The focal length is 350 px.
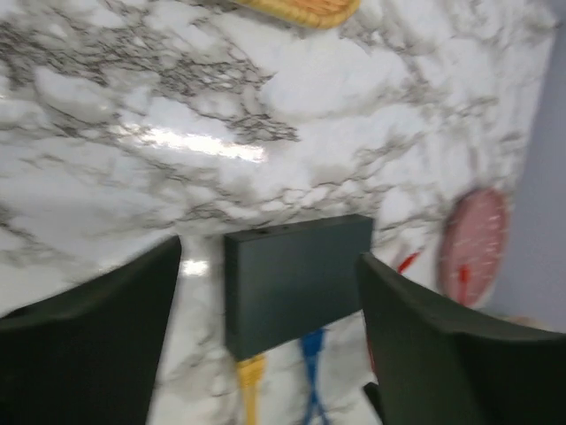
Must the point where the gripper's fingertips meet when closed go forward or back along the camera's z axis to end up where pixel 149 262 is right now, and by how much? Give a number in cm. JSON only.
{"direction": "back", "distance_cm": 2.6}

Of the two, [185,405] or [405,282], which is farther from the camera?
[185,405]

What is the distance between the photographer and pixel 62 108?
0.189 metres

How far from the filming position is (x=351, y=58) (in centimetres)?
31.7

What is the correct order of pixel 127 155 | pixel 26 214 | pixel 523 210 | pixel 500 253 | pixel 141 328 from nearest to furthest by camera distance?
pixel 141 328 → pixel 26 214 → pixel 127 155 → pixel 500 253 → pixel 523 210

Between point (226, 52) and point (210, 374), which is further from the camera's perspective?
point (210, 374)

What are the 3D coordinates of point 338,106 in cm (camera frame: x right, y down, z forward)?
(4.9, -10.1, 31.9)

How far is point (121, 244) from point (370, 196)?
252mm

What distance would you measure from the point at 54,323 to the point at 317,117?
26.8cm

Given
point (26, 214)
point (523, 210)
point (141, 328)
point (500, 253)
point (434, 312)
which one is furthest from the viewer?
point (523, 210)

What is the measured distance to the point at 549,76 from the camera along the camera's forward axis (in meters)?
0.642

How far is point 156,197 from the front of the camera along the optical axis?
9.10 inches

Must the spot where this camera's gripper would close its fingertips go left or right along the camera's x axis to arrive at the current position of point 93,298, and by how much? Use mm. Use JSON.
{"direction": "left", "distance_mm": 46}

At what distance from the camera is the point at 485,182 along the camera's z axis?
557mm

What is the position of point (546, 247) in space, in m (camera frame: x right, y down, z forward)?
(0.484, 0.057, 0.636)

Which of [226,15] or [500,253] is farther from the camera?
[500,253]

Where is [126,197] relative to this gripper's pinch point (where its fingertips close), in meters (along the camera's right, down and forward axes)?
(-0.095, -0.031, 0.070)

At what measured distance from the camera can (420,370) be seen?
7.9cm

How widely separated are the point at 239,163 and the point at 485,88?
16.43 inches

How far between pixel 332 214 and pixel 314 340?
4.90 inches

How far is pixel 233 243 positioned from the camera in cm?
25.4

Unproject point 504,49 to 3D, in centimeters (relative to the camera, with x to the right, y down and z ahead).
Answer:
(32.4, -24.8, 50.6)

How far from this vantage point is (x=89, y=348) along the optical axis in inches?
3.00

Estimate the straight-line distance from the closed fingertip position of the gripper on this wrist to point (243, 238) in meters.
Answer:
0.109

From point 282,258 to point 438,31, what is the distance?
0.324 meters

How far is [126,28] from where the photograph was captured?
20.0cm

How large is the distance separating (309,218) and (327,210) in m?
0.024
